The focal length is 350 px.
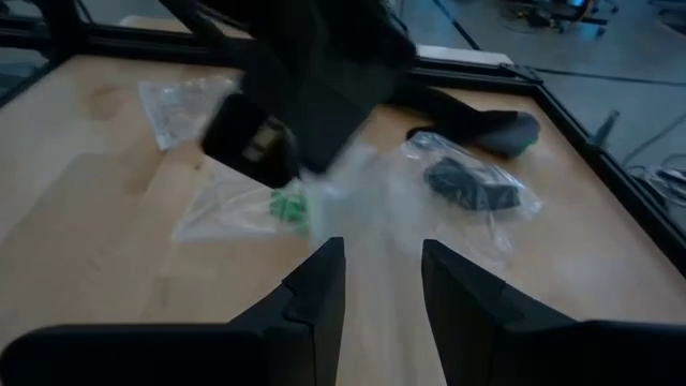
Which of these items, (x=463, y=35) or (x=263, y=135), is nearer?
(x=263, y=135)

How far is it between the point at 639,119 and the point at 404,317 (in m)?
2.681

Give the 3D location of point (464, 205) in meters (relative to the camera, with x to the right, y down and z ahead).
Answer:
(0.122, 0.012, 0.358)

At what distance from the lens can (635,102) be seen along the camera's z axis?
2354 millimetres

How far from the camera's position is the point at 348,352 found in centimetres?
24.2

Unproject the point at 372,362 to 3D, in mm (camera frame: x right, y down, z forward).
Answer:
(18, 116, 238)

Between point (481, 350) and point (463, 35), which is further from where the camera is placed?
point (463, 35)

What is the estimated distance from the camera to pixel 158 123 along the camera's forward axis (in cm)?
40.1

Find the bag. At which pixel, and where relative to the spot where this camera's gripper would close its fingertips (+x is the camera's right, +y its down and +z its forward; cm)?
(369, 209), offset (1.2, -0.4, 22.8)

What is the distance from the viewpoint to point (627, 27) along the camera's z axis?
3.636 m

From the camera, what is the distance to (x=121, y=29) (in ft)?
1.764

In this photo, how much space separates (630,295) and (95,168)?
51.4 centimetres

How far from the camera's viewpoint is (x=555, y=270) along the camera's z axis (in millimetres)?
316

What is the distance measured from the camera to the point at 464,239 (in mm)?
329

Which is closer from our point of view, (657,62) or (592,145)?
(592,145)

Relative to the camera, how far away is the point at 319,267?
82 millimetres

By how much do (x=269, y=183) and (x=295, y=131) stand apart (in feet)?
0.352

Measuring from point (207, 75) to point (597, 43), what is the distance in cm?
389.0
